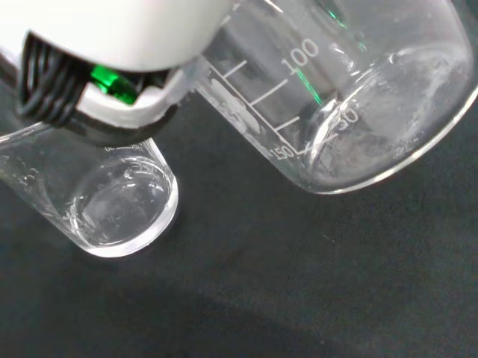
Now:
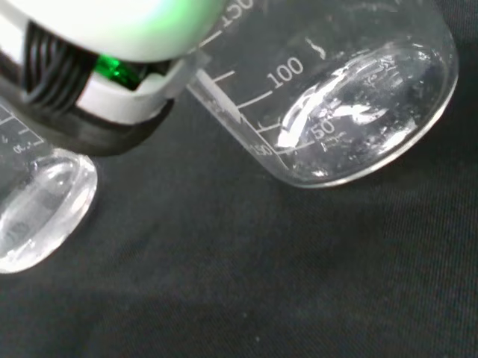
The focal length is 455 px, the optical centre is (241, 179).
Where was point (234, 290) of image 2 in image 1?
[309, 320]
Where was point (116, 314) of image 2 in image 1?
[215, 316]
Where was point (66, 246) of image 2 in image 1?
[158, 247]
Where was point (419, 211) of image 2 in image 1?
[437, 297]
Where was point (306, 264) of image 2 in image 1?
[361, 314]
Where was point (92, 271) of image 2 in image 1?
[188, 276]
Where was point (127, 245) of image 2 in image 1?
[216, 261]
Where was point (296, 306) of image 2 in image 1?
[354, 342]
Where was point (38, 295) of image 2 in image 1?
[139, 284]
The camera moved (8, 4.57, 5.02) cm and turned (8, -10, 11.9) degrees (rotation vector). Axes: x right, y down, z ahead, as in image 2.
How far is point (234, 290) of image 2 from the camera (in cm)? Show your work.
Match in image 1: (309, 320)
Lens distortion: small
Corrected for the turn = (309, 320) rotated by (-8, 10, -11.9) degrees = (437, 374)
Shift in x = 437 - 234 = 203 px
Pixels from centre = 437 - 241 = 196 px
Depth = (focal length * move right - pixels from centre * move ahead) / shift = (455 * 8 - 196 * 5.02) / 203 = (3640 - 983.92) / 203 = 2656.08 / 203 = 13.1 cm
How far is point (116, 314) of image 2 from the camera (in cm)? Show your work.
Match in image 1: (215, 316)
Lens distortion: small
Corrected for the turn = (215, 316) rotated by (-8, 10, -11.9) degrees = (333, 385)
Shift in x = 333 - 116 = 217 px
Pixels from centre = 333 - 241 = 92 px
Depth = (focal length * move right - pixels from centre * move ahead) / shift = (455 * 8 - 92 * 5.02) / 217 = (3640 - 461.84) / 217 = 3178.16 / 217 = 14.6 cm
